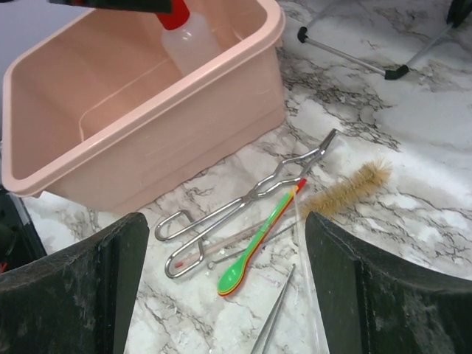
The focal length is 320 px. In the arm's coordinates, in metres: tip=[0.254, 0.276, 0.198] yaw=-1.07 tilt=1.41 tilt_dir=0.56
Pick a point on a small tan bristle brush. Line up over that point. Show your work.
Small tan bristle brush: at (331, 200)
Going straight down, the gripper lands at: (295, 291)
Offset right in the image: about 0.046 m
Offset up in the image: about 0.078 m
Image right, in the arm's axes = (cos(yaw), sin(yaw)) = (cos(-1.07), sin(-1.07)) = (0.480, -0.877)
Image up, in the arm's axes = (-sin(yaw), cos(yaw)) = (0.877, 0.480)
Move = offset right * image right + offset up * image up = 0.046 * (0.480, -0.877) + 0.078 * (0.877, 0.480) = (0.090, -0.003) m
New position = tip + move = (0.254, 0.276) + (0.090, -0.003) = (0.344, 0.273) m
Length of the move = sqrt(0.090^2 + (-0.003)^2) = 0.090 m
Lined up already (within 0.02 m)? 0.090 >= 0.02, so no
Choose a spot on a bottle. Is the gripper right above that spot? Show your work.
Bottle: at (187, 37)
Going straight down, the gripper lands at: (295, 291)
Offset right in the image: about -0.075 m
Offset up in the image: about 0.257 m
Image right, in the arm's axes = (cos(yaw), sin(yaw)) = (cos(-1.07), sin(-1.07)) = (0.480, -0.877)
Image up, in the arm's axes = (-sin(yaw), cos(yaw)) = (0.877, 0.480)
Move = offset right * image right + offset up * image up = -0.075 * (0.480, -0.877) + 0.257 * (0.877, 0.480) = (0.189, 0.189) m
New position = tip + move = (0.254, 0.276) + (0.189, 0.189) = (0.443, 0.465) m
Length of the move = sqrt(0.189^2 + 0.189^2) = 0.267 m
Lined up (within 0.02 m)? 0.267 >= 0.02, so no
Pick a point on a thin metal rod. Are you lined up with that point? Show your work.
Thin metal rod: at (311, 42)
Going straight down, the gripper lands at: (295, 291)
Offset right in the image: about 0.056 m
Offset up in the image: about 0.314 m
Image right, in the arm's axes = (cos(yaw), sin(yaw)) = (cos(-1.07), sin(-1.07)) = (0.480, -0.877)
Image up, in the arm's axes = (-sin(yaw), cos(yaw)) = (0.877, 0.480)
Move = offset right * image right + offset up * image up = 0.056 * (0.480, -0.877) + 0.314 * (0.877, 0.480) = (0.302, 0.102) m
New position = tip + move = (0.254, 0.276) + (0.302, 0.102) = (0.556, 0.378) m
Length of the move = sqrt(0.302^2 + 0.102^2) = 0.319 m
Lined up (within 0.02 m)? 0.319 >= 0.02, so no
